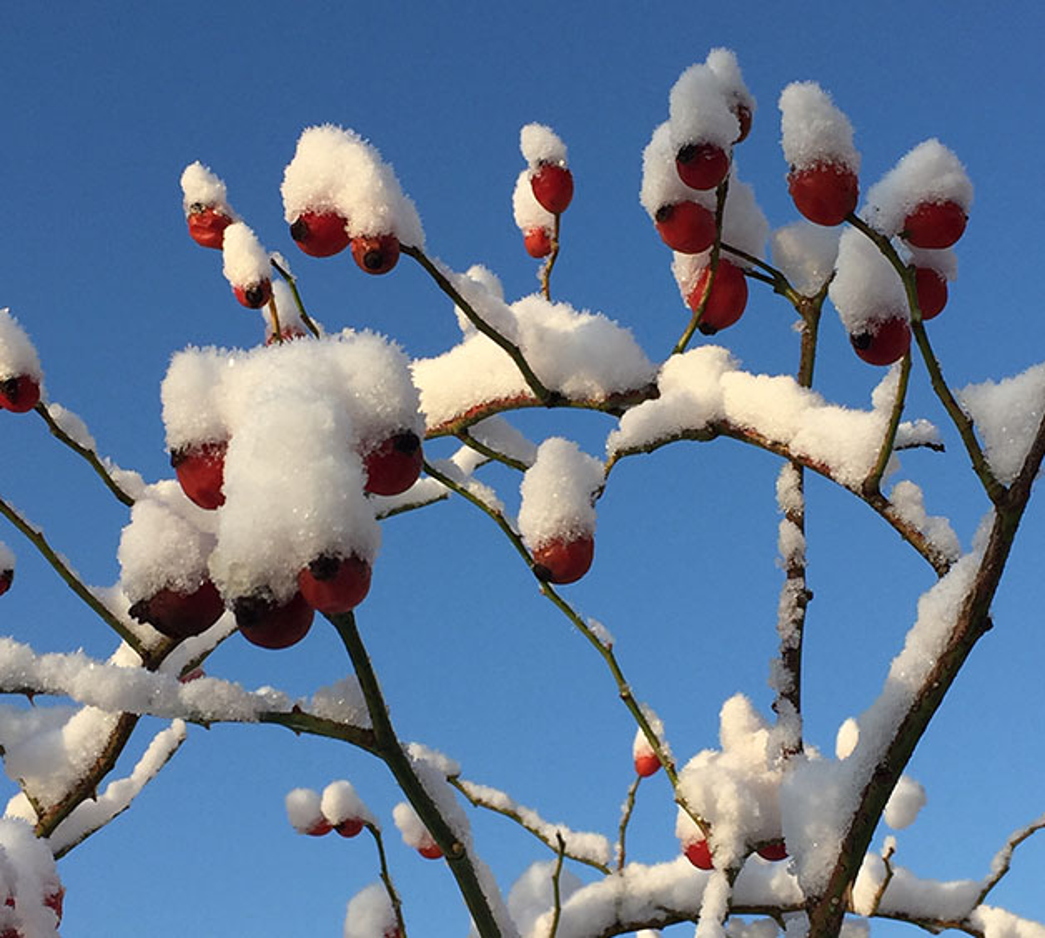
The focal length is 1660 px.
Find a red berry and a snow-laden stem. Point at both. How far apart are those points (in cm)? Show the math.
Red berry: at (180, 611), depth ~ 32.9 cm
Snow-laden stem: at (932, 363), depth ~ 37.1 cm
Offset in the image plane ~ 16.7 cm
Depth offset = 37.1 - 32.9 = 4.2 cm
Total distance = sqrt(offset in the image plane**2 + depth offset**2) = sqrt(16.7**2 + 4.2**2) = 17.2 cm
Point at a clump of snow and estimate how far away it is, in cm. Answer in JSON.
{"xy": [348, 185], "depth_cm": 41.0}
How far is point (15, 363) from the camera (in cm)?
49.9
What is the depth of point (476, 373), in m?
0.51
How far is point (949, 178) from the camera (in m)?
0.39
